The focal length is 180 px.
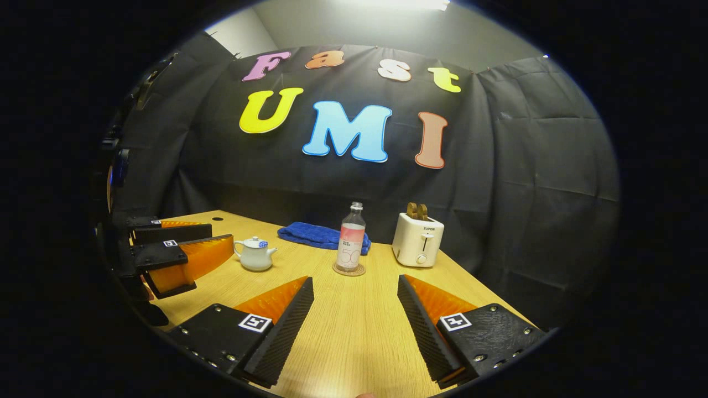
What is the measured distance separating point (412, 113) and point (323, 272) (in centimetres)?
81.5

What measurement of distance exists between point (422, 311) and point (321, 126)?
30.35 inches

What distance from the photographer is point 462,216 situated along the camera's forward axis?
0.708 meters

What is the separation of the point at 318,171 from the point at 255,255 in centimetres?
47.1

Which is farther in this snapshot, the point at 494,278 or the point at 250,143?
the point at 250,143

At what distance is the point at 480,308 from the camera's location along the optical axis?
0.063 meters

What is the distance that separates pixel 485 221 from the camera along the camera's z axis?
0.677 metres

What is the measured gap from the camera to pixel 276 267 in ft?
1.218

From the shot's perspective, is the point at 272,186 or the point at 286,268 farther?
the point at 272,186

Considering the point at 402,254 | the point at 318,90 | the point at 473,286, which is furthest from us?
the point at 318,90

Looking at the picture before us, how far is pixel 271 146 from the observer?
680 mm

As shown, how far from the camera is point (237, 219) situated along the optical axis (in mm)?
666

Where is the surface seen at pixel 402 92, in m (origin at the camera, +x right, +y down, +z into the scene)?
(0.230, -0.631, 0.680)

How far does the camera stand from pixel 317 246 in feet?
1.861

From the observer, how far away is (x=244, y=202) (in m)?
0.710

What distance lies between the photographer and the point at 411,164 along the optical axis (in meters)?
0.714

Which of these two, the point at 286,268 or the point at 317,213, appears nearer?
the point at 286,268

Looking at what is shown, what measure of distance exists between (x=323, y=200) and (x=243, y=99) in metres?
0.791

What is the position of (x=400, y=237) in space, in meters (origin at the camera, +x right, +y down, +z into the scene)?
(0.148, 0.128, 0.566)

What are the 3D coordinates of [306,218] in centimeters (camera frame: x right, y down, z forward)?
(-21.3, 6.9, 72.4)

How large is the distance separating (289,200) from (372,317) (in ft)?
2.002

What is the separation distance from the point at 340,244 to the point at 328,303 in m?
0.177

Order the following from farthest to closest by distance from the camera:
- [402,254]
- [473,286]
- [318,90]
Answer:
[318,90] → [402,254] → [473,286]
